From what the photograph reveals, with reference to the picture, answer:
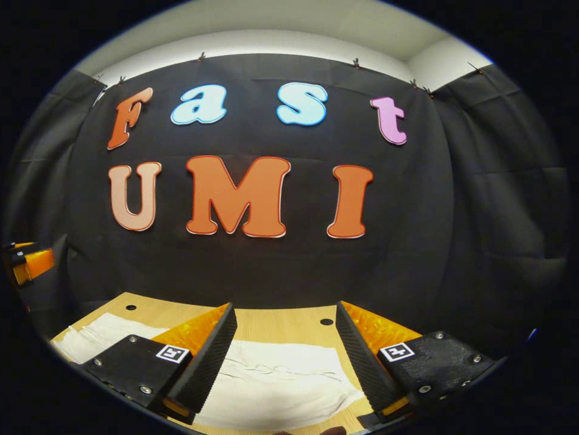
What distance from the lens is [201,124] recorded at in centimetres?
56.6

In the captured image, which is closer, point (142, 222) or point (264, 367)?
point (264, 367)

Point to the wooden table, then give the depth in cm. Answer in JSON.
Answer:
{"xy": [281, 320], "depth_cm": 63.2}

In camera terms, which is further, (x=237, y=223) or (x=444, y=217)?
(x=444, y=217)

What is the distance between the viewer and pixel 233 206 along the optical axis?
0.625 m

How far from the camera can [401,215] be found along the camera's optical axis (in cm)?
73.6

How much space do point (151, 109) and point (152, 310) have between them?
3.044 ft

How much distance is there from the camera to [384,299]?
799mm

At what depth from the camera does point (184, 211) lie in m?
0.607

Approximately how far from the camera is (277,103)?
59.5 cm

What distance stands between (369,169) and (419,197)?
0.310 metres

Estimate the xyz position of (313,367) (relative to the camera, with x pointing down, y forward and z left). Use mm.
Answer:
(446, 359, -68)

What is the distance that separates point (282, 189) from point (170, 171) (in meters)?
0.410

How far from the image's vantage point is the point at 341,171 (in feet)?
2.138

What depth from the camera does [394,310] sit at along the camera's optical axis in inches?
31.72

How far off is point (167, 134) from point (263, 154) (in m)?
0.385

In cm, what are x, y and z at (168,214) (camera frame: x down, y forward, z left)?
(-1.4, 59.9, 43.4)

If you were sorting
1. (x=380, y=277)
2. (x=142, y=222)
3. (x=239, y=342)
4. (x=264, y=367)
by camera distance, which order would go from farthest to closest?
(x=380, y=277)
(x=142, y=222)
(x=239, y=342)
(x=264, y=367)

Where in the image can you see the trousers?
(281, 380)
